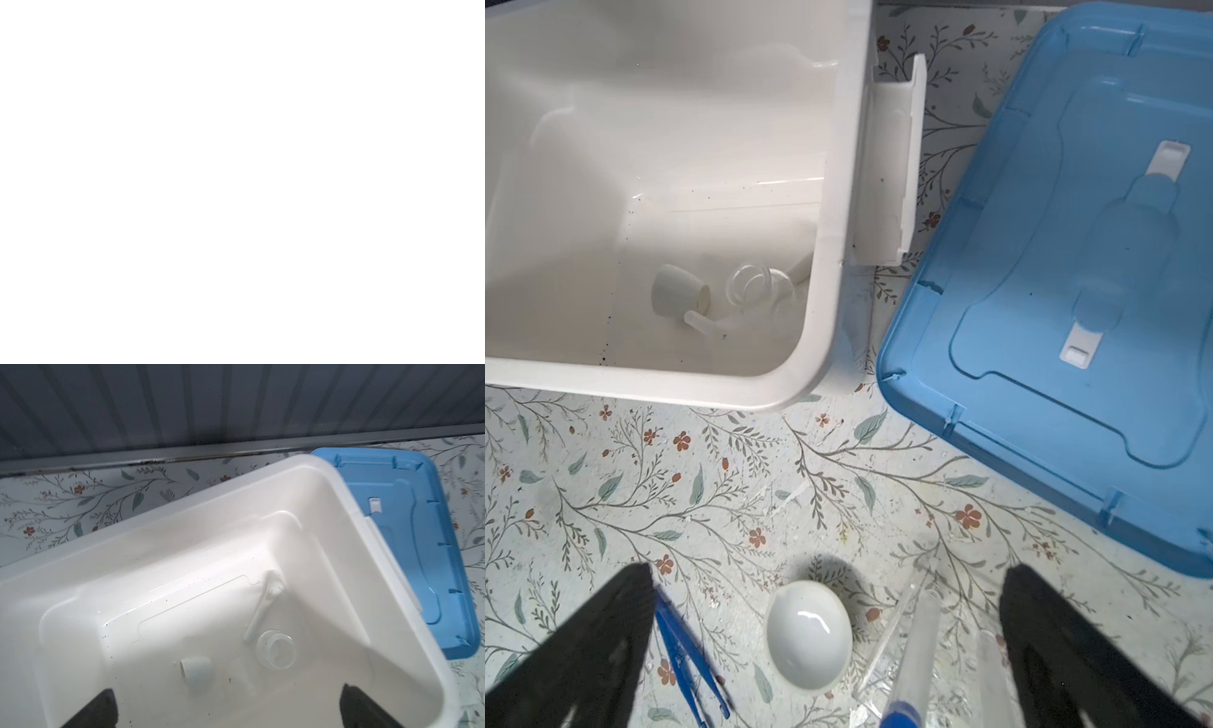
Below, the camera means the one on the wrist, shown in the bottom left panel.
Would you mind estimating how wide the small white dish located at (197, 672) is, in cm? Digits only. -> 4.1
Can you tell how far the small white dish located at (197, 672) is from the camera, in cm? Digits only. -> 32.0
